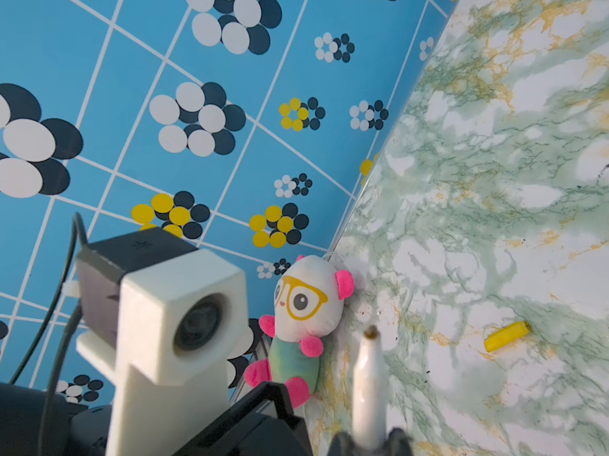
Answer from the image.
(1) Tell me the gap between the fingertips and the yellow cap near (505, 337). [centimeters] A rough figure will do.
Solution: 25 centimeters
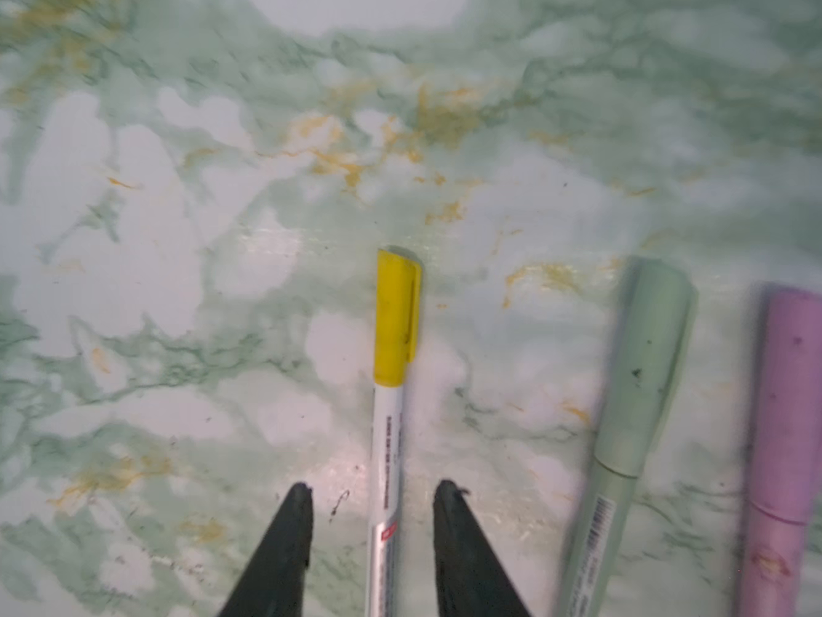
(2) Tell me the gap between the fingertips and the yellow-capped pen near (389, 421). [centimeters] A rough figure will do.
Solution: 5 centimeters
